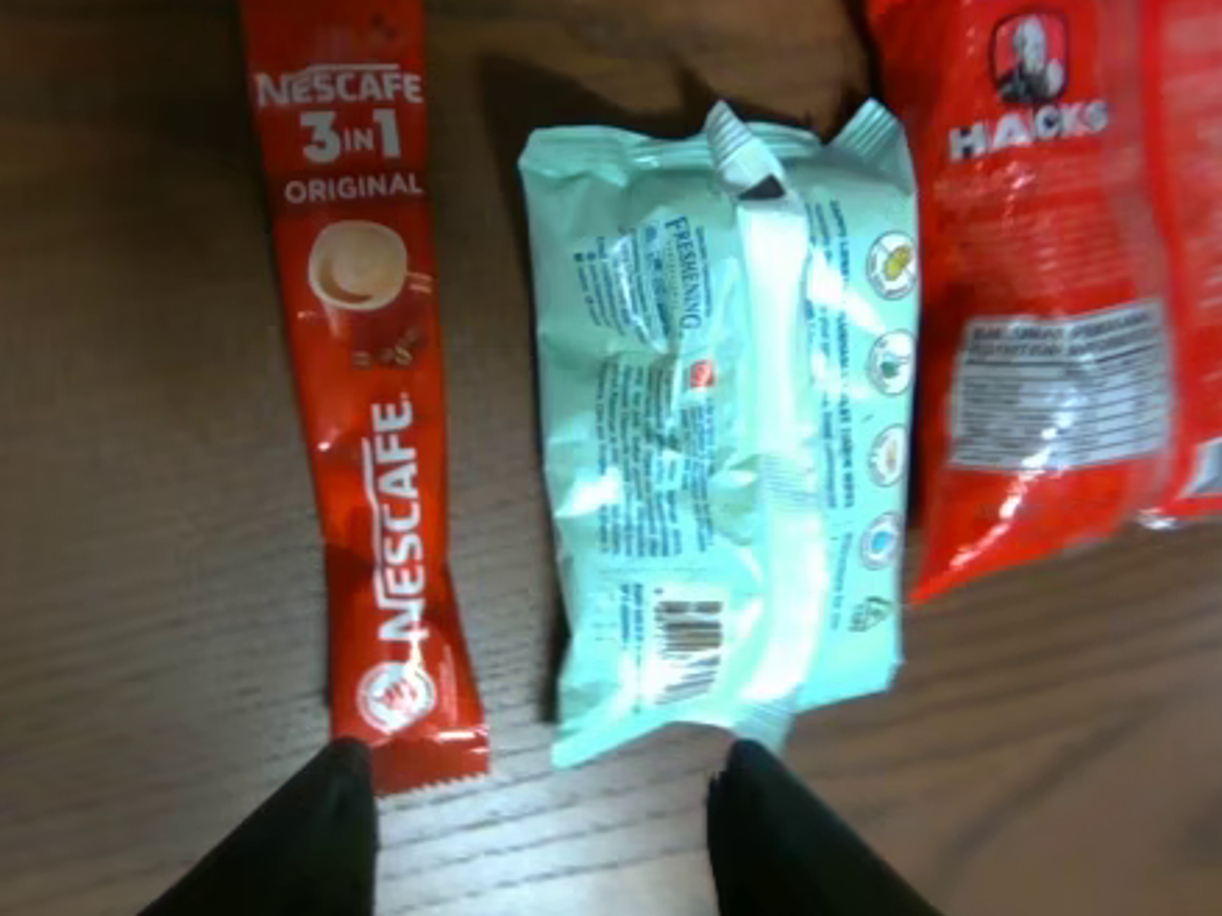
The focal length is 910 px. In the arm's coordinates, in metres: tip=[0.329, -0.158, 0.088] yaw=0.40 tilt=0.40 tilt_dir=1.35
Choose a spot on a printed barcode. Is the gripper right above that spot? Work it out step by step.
Printed barcode: pixel (686, 619)
Where the gripper would land: (432, 584)
Gap right in the picture ≈ 0.050 m
Gap up in the picture ≈ -0.008 m
Picture right, in the arm's axes = (cos(yaw), sin(yaw)) = (cos(0.40), sin(0.40)) = (0.921, 0.389)
Picture up, in the arm's axes = (-sin(yaw), cos(yaw)) = (-0.389, 0.921)
Move = gap right × picture right + gap up × picture up = 0.050 × (0.921, 0.389) + (-0.008) × (-0.389, 0.921) = (0.049, 0.012) m
Target = tip + move = (0.329, -0.158) + (0.049, 0.012) = (0.378, -0.146) m
Distance to move = √(0.049² + 0.012²) = 0.050 m
Lined up (within 0.02 m)? 0.050 ≥ 0.02, so no
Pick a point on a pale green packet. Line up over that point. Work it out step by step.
Pale green packet: pixel (725, 238)
Where the gripper would land: (432, 584)
Gap right in the picture ≈ 0.052 m
Gap up in the picture ≈ 0.067 m
Picture right, in the arm's axes = (cos(yaw), sin(yaw)) = (cos(0.40), sin(0.40)) = (0.921, 0.389)
Picture up, in the arm's axes = (-sin(yaw), cos(yaw)) = (-0.389, 0.921)
Move = gap right × picture right + gap up × picture up = 0.052 × (0.921, 0.389) + 0.067 × (-0.389, 0.921) = (0.022, 0.082) m
Target = tip + move = (0.329, -0.158) + (0.022, 0.082) = (0.351, -0.076) m
Distance to move = √(0.022² + 0.082²) = 0.085 m
Lined up before moving (within 0.02 m)? 0.085 ≥ 0.02, so no
